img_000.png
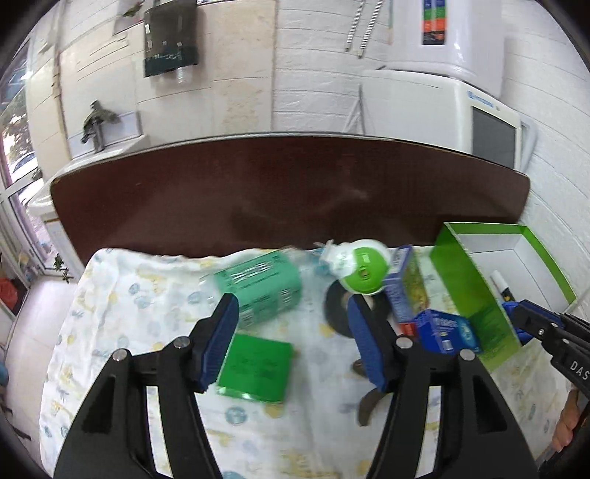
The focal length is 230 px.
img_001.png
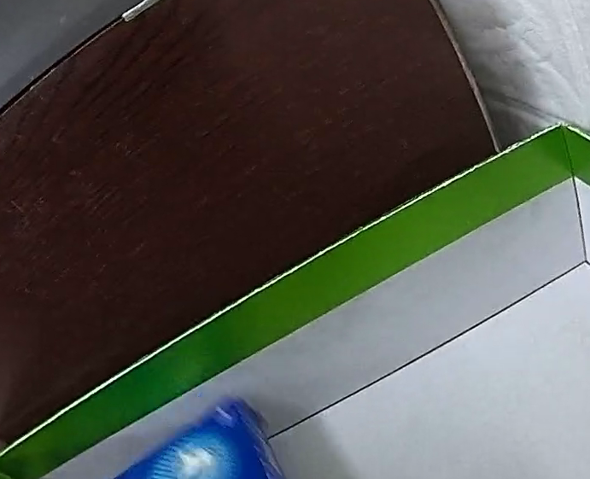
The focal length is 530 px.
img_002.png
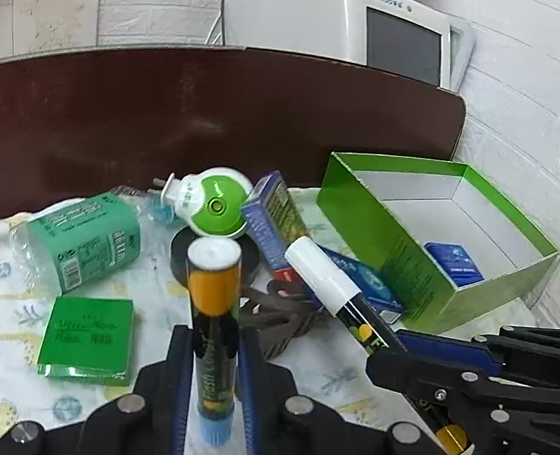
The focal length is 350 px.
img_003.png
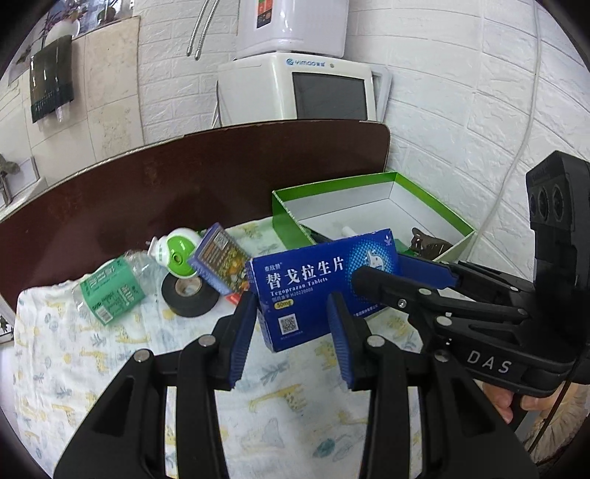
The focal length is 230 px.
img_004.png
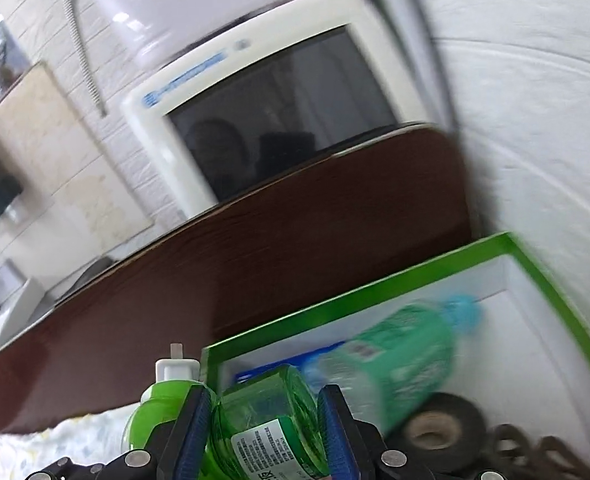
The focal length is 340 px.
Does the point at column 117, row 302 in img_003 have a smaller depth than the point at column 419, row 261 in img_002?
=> yes
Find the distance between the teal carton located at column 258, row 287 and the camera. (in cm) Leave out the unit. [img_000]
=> 19.7
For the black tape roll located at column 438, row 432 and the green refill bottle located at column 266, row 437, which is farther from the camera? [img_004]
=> black tape roll
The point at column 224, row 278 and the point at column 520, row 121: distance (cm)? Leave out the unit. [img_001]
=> 13.8
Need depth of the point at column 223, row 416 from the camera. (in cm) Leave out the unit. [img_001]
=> 18.5
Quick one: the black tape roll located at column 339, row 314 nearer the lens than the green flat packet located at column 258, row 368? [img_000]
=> no
